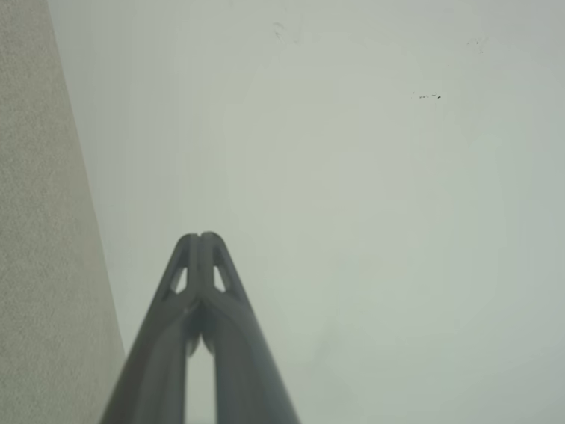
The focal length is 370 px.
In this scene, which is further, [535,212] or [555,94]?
[535,212]

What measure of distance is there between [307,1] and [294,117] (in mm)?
160

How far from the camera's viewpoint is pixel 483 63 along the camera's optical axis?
575 mm

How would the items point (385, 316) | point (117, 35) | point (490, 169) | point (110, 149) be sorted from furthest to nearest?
point (385, 316) > point (490, 169) > point (110, 149) > point (117, 35)

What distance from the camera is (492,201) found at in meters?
0.69

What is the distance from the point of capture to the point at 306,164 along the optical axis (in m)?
0.62

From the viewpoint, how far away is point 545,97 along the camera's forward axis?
0.60 m

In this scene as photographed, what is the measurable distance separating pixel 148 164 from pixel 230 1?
27.9cm

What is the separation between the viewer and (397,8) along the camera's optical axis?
20.96 inches

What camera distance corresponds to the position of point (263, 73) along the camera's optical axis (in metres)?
0.56

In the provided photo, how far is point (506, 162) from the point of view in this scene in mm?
652

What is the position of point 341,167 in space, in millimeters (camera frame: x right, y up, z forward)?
(95, 72, 628)

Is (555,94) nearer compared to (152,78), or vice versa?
(152,78)

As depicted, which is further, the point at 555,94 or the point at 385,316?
the point at 385,316

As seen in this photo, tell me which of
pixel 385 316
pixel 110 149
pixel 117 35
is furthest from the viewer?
pixel 385 316

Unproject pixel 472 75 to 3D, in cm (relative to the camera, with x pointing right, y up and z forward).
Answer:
(27.3, 19.9, 58.2)

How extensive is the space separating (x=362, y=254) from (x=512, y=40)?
0.40 m

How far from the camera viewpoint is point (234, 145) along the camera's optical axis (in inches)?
23.45

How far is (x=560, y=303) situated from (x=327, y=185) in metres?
0.56

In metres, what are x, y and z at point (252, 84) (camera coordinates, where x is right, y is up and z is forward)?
(-0.046, 0.195, 0.561)

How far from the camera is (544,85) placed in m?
0.60

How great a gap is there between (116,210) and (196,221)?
0.492ft

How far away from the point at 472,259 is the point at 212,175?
508 mm
